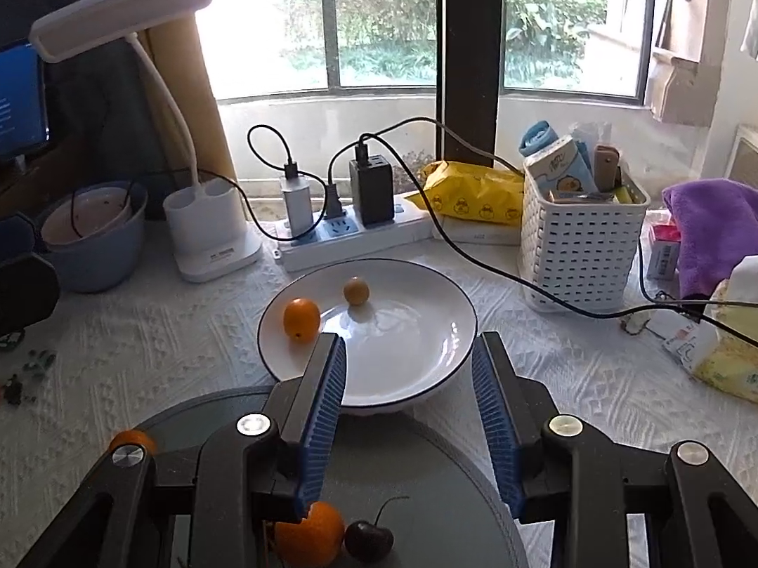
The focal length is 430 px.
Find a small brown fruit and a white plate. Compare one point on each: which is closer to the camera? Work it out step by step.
Small brown fruit: at (356, 291), depth ~ 38.9 cm
White plate: at (414, 347), depth ~ 34.6 cm
Comparison: 34.6 < 38.9
Closer: white plate
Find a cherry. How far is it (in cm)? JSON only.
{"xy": [369, 538], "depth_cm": 19.3}
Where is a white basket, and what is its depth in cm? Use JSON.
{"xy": [583, 242], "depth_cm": 33.9}
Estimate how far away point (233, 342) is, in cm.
35.9
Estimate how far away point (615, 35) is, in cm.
176.2
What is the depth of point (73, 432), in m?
0.251
